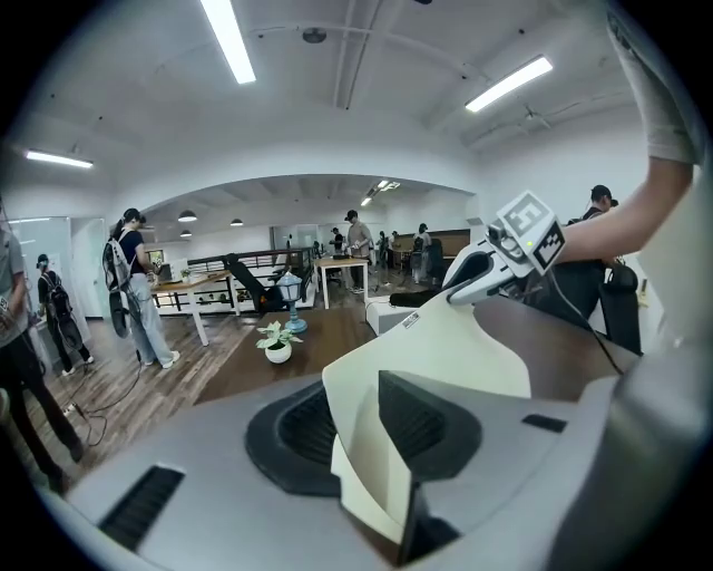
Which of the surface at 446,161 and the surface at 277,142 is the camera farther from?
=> the surface at 446,161
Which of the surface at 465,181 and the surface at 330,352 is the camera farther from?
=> the surface at 465,181
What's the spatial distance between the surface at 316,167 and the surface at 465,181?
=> 2.80 m
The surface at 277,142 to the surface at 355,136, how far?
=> 1.23 m
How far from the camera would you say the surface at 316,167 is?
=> 2.20 m
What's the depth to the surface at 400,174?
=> 2.45 m
